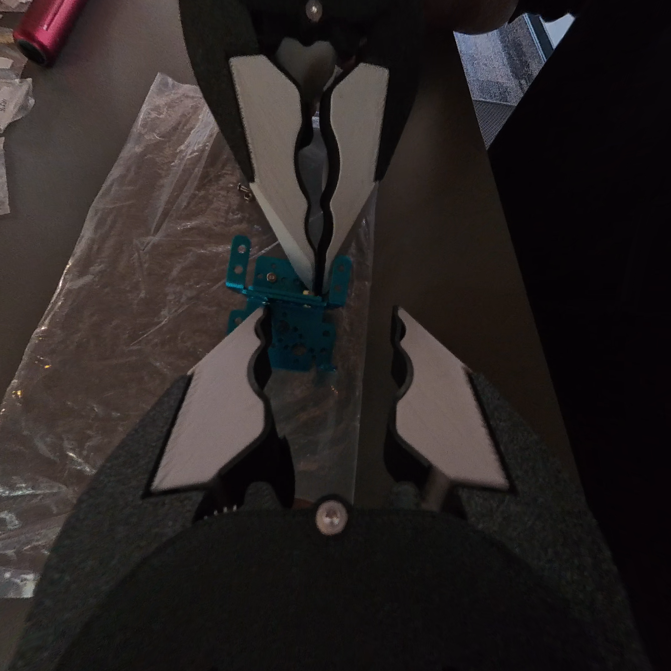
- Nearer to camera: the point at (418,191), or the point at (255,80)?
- the point at (255,80)
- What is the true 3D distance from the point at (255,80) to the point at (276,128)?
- 1.6 centimeters
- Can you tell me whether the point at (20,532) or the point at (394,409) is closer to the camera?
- the point at (394,409)
